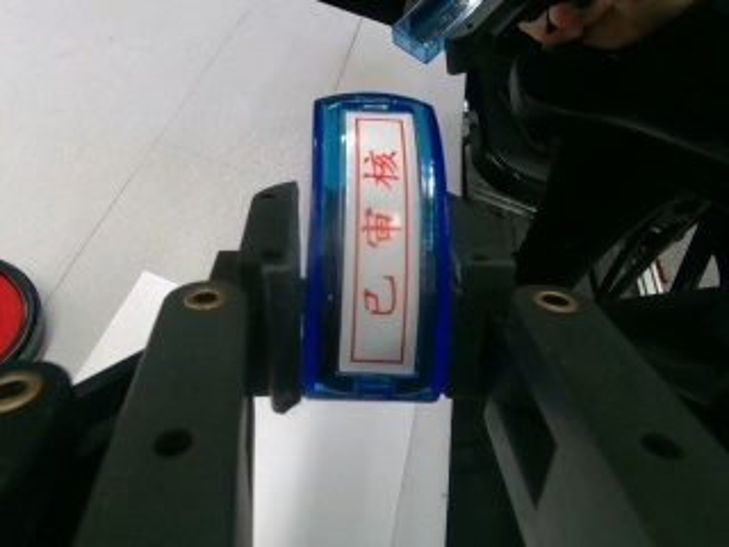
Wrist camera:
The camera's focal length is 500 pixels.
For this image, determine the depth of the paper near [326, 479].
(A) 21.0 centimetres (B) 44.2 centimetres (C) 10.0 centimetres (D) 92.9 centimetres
A
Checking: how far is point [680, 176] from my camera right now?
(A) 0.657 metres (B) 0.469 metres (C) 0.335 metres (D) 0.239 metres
C
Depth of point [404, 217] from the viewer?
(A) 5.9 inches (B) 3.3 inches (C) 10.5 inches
B
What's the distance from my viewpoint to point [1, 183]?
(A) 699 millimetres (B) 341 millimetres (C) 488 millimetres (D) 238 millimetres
D
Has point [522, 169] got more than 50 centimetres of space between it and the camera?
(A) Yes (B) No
A
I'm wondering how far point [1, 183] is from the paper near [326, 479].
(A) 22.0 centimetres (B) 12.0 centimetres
A
